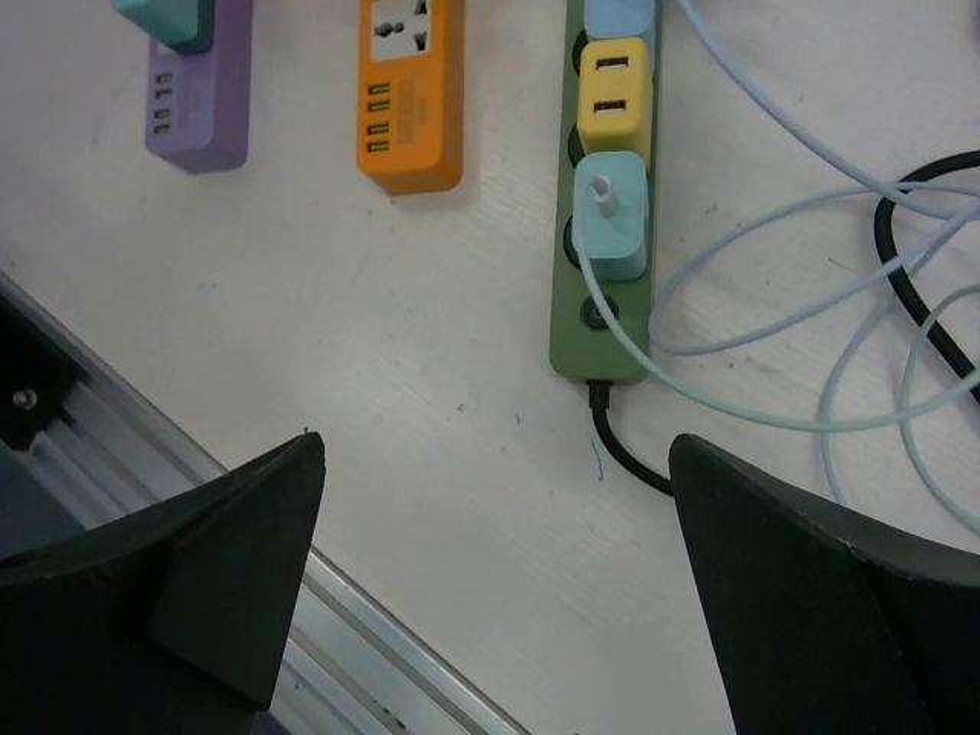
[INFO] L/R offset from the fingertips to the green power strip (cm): right by 4.0
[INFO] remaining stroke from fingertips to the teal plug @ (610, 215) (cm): 11.2
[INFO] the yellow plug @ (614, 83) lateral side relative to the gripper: right
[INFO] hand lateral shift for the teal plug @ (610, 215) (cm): right by 4.2
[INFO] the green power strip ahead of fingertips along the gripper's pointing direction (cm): 10.2
